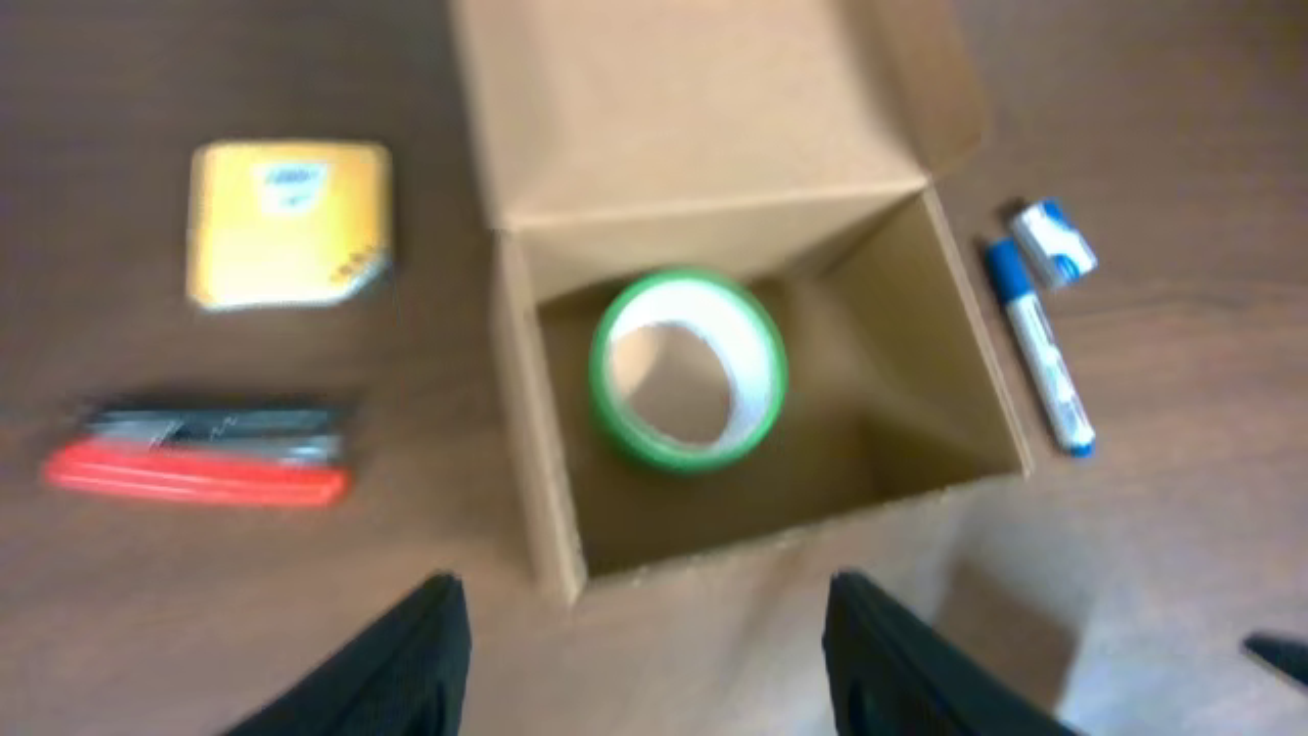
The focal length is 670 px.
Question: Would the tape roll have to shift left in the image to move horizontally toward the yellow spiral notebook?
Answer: yes

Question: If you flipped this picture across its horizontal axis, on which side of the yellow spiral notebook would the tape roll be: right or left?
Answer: right

